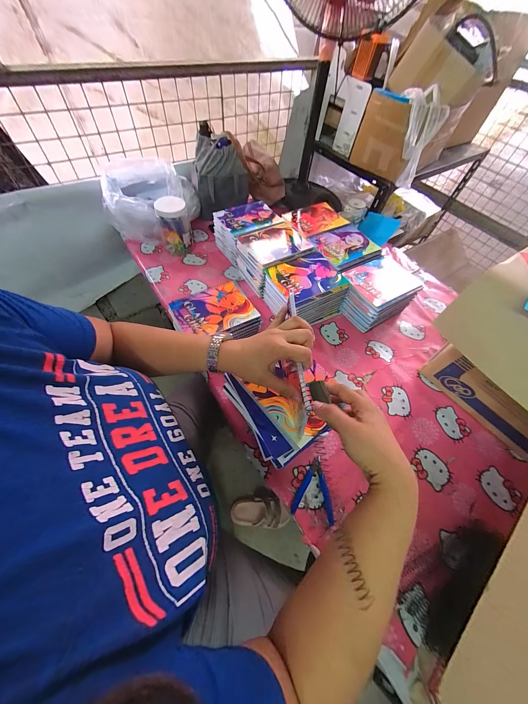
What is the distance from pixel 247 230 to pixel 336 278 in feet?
1.122

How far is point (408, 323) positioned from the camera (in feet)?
2.567

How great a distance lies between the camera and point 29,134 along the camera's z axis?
0.672m

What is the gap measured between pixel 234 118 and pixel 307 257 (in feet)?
2.357

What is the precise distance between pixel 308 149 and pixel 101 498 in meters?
1.234

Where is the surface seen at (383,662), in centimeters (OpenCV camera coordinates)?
(18.7, 48.4, 38.4)

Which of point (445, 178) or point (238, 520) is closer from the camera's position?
point (238, 520)

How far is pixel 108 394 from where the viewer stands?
27.5 centimetres

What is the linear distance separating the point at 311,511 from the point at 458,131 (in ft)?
6.108

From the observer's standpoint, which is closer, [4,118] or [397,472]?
[397,472]

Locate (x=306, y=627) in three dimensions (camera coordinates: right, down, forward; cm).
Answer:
(4.0, 25.6, 22.9)

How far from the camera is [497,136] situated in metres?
1.231

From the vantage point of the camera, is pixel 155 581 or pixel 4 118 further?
pixel 4 118

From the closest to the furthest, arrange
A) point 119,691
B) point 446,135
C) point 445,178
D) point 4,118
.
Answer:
point 119,691
point 4,118
point 446,135
point 445,178

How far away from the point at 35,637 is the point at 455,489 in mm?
684

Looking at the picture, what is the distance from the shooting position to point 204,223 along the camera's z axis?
3.185ft

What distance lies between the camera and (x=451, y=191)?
4.817 ft

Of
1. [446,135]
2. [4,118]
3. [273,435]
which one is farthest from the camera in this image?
[446,135]

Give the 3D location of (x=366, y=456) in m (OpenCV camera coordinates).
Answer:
(0.111, 0.113, 0.266)

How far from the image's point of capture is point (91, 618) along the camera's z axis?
145 mm

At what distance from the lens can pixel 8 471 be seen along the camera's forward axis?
0.165 metres

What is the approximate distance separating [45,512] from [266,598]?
0.417 m

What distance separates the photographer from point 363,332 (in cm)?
76.4
